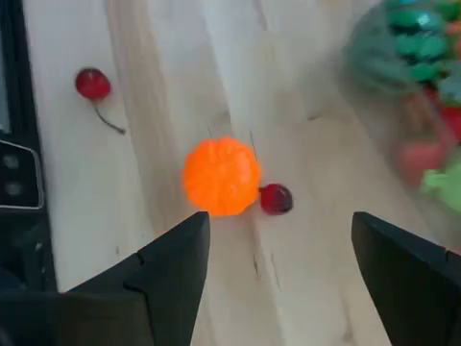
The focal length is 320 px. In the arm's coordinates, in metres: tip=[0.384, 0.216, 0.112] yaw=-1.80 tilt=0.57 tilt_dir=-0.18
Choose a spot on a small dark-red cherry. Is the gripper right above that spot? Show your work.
Small dark-red cherry: at (275, 199)
Where the gripper would land: (280, 232)
Gap right in the image: about -0.004 m
Gap up in the image: about 0.022 m
Image right, in the arm's axes = (cos(yaw), sin(yaw)) = (cos(-1.80), sin(-1.80)) = (-0.227, -0.974)
Image up, in the arm's axes = (-sin(yaw), cos(yaw)) = (0.974, -0.227)
Move = gap right * image right + gap up * image up = -0.004 * (-0.227, -0.974) + 0.022 * (0.974, -0.227) = (0.022, -0.001) m
New position = tip + move = (0.384, 0.216) + (0.022, -0.001) = (0.406, 0.215) m
Distance to move = sqrt(0.022^2 + (-0.001)^2) = 0.022 m
Lined up (within 0.02 m)? 0.022 >= 0.02, so no
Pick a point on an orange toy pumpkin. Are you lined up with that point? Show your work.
Orange toy pumpkin: at (221, 176)
Where the gripper would land: (280, 232)
Gap right in the image: about -0.037 m
Gap up in the image: about 0.034 m
Image right, in the arm's axes = (cos(yaw), sin(yaw)) = (cos(-1.80), sin(-1.80)) = (-0.227, -0.974)
Image up, in the arm's axes = (-sin(yaw), cos(yaw)) = (0.974, -0.227)
Move = gap right * image right + gap up * image up = -0.037 * (-0.227, -0.974) + 0.034 * (0.974, -0.227) = (0.042, 0.028) m
New position = tip + move = (0.384, 0.216) + (0.042, 0.028) = (0.426, 0.244) m
Distance to move = sqrt(0.042^2 + 0.028^2) = 0.050 m
Lined up (within 0.02 m)? 0.050 >= 0.02, so no
